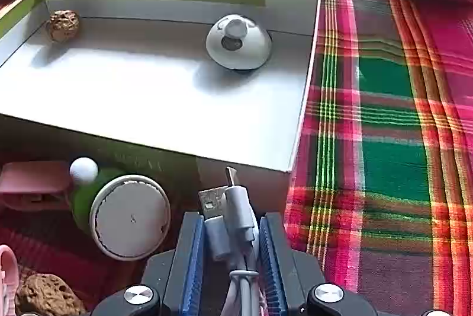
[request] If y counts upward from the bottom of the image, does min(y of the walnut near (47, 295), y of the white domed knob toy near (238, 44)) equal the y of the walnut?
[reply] yes
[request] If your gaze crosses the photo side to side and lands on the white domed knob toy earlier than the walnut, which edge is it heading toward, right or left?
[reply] left
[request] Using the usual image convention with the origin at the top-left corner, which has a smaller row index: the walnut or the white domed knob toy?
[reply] the white domed knob toy
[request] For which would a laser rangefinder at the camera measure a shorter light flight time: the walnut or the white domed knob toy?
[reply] the walnut
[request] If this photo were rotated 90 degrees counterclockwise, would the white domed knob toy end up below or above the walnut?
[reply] above
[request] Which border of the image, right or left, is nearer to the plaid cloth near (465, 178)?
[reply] right
